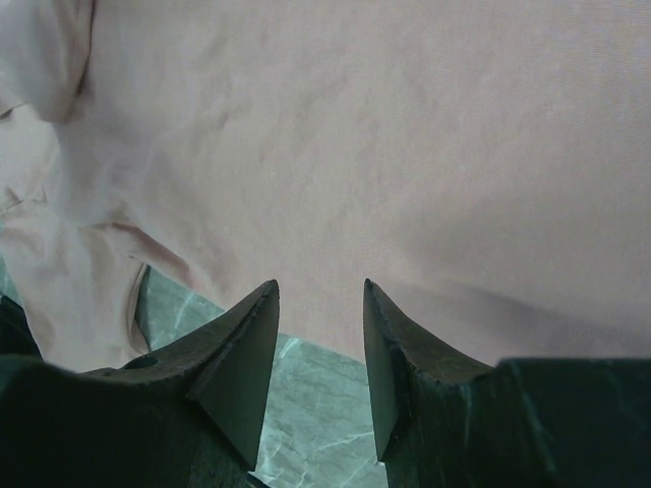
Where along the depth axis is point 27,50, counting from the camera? About 29.4cm
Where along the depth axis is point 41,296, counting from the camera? About 39.4cm
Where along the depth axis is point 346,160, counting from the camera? About 20.1cm
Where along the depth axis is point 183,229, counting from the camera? About 27.0cm
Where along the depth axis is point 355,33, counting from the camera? About 18.6cm
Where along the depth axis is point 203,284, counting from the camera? About 27.0cm
